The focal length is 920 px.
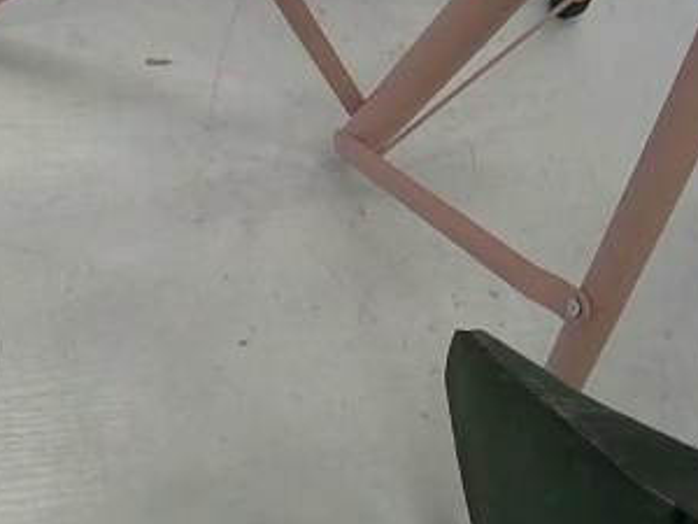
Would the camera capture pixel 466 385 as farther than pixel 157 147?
No

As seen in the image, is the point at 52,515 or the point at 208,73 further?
the point at 208,73

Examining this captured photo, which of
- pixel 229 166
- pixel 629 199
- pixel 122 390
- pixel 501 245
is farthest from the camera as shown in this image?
pixel 229 166

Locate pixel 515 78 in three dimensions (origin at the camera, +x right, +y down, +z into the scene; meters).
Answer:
(0.083, -0.093, 0.474)

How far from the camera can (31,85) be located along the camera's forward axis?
370mm

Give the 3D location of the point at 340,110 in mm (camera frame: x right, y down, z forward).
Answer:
(-4, -70, 427)

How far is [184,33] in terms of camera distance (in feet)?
1.333

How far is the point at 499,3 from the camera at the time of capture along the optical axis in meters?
0.291

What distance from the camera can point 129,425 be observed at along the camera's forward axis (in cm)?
34.2

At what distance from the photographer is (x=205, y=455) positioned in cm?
35.0

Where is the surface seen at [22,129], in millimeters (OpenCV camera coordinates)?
(-134, -54, 362)

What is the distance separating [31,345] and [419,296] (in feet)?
0.553

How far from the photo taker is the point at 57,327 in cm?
34.2

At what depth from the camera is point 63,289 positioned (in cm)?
34.8

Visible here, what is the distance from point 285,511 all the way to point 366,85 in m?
0.200

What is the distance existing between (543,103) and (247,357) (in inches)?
8.30

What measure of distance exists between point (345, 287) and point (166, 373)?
8.8 cm

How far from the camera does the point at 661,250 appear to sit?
0.474 m

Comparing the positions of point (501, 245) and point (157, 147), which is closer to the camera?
point (501, 245)

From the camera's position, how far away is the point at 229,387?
363mm

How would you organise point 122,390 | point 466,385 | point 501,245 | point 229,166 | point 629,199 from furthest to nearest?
1. point 229,166
2. point 122,390
3. point 501,245
4. point 629,199
5. point 466,385

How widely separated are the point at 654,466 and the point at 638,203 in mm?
168

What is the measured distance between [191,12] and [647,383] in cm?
27.2
